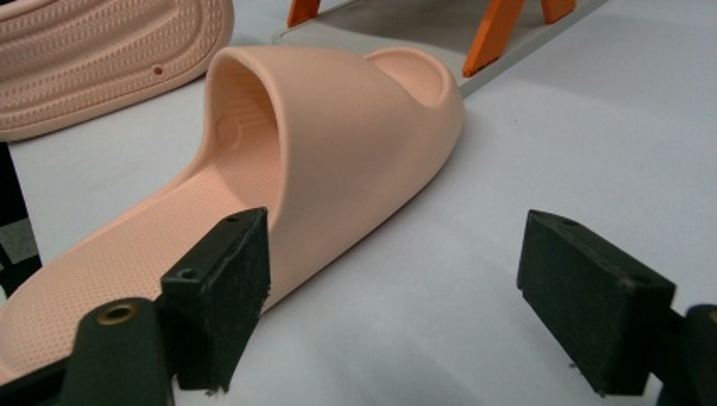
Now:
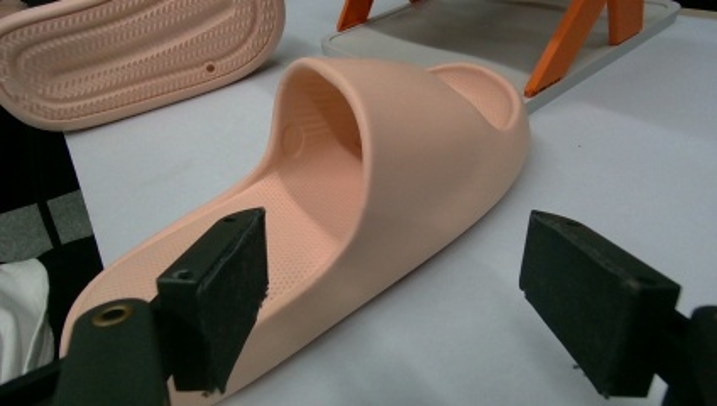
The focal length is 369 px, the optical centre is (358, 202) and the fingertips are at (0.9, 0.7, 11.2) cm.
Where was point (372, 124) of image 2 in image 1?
[287, 107]
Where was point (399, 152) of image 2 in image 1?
[318, 134]
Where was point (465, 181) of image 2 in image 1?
[395, 158]
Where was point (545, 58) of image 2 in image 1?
[478, 38]
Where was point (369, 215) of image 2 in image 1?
[290, 197]
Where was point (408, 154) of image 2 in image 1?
[328, 135]
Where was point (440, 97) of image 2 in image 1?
[365, 79]
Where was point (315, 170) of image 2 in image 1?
[253, 160]
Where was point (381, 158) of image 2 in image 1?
[298, 140]
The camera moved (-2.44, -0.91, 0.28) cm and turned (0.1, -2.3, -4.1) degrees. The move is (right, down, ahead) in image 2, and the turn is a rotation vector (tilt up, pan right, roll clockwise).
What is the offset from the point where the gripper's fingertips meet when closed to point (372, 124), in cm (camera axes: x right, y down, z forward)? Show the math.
Same point in image 1: (287, 107)
Lens distortion: small
Without the rotation = (287, 107) rotated by (-0.1, 2.3, 4.1) degrees = (309, 104)
Parallax in x = 309 - 372 = -63 px
Pixels from centre = 309 - 358 = -49 px
Depth = (focal length * move right - pixels from centre * move ahead) / parallax = (369 * (-2.44) - (-49) * 0.28) / (-63) = (-900.36 - (-13.72)) / (-63) = -886.64 / (-63) = 14.1 cm
Right of the camera = (x - centre x) * depth / focal length = (372 - 358) * 14.1 / 369 = 0.5 cm
Down from the camera = (y - centre y) * depth / focal length = (124 - 202) * 14.1 / 369 = -3.0 cm
From the fingertips = (right, down, depth) - fingertips = (0.5, -3.0, 14.1) - (0.9, 0.7, 11.2) = (-0.4, -3.7, 2.9) cm
Would closing now pinch that exact spot? no
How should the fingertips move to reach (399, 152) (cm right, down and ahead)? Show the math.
Same point in image 1: (318, 134)
Lens distortion: small
Without the rotation = (318, 134) rotated by (-0.1, 2.3, 4.1) degrees = (338, 133)
Parallax in x = 338 - 399 = -61 px
Pixels from centre = 338 - 358 = -20 px
Depth = (focal length * move right - pixels from centre * move ahead) / parallax = (369 * (-2.44) - (-20) * 0.28) / (-61) = (-900.36 - (-5.6)) / (-61) = -894.76 / (-61) = 14.7 cm
Right of the camera = (x - centre x) * depth / focal length = (399 - 358) * 14.7 / 369 = 1.6 cm
Down from the camera = (y - centre y) * depth / focal length = (152 - 202) * 14.7 / 369 = -2.0 cm
From the fingertips = (right, down, depth) - fingertips = (1.6, -2.0, 14.7) - (0.9, 0.7, 11.2) = (0.7, -2.7, 3.5) cm
Would closing now pinch that exact spot? no
